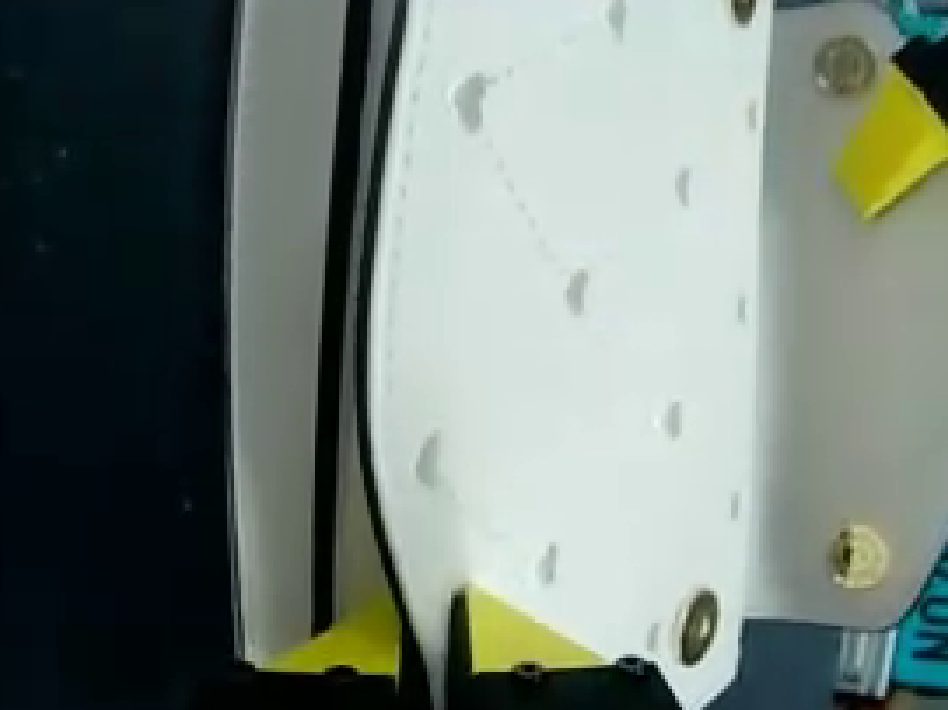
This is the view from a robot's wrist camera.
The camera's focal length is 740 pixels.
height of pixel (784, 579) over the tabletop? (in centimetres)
About 3.9 cm
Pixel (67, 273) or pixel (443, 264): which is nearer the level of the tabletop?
Pixel (67, 273)
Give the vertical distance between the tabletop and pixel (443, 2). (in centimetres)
About 3.9 cm
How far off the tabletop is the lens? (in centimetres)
About 9.9 cm
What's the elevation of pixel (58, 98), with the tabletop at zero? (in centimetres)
About 0.0 cm
